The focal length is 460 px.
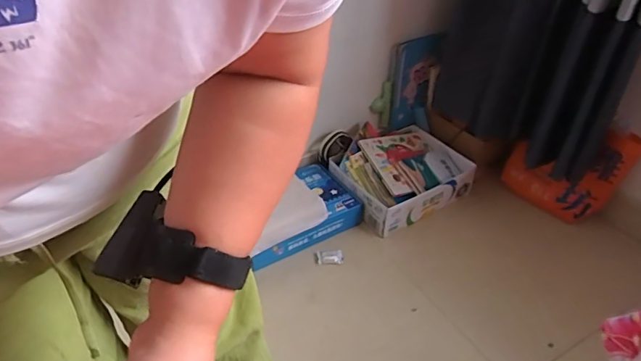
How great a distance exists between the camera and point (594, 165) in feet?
3.890

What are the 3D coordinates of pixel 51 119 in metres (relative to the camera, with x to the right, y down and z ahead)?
(-0.109, -0.025, 0.188)

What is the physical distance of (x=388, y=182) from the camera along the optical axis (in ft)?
4.325

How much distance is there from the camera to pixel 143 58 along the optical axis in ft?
0.619

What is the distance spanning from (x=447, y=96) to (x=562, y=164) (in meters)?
0.402

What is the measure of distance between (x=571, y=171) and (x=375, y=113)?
58.3 cm

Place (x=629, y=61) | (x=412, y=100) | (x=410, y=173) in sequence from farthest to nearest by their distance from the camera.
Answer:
(x=412, y=100)
(x=410, y=173)
(x=629, y=61)

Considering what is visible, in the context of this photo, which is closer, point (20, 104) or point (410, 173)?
point (20, 104)

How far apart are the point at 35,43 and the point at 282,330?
95.8cm

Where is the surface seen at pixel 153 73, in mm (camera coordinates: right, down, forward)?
(-72, -46, 200)

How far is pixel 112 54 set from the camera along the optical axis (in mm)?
179

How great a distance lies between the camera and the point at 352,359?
3.286ft

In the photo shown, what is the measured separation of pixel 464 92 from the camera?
1374 millimetres

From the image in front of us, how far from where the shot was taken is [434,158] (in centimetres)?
141.1

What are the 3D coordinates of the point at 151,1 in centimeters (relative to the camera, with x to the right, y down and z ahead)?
(-6.2, -6.6, 17.1)

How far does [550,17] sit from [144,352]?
112.0 cm

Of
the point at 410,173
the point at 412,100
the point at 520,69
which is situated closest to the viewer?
the point at 520,69

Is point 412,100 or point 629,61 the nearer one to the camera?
point 629,61

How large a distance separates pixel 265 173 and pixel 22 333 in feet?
1.000

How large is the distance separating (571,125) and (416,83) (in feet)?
1.734

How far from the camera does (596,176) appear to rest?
119.2 cm

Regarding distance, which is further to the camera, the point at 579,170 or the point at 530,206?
the point at 530,206

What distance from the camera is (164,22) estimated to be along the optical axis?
0.592ft
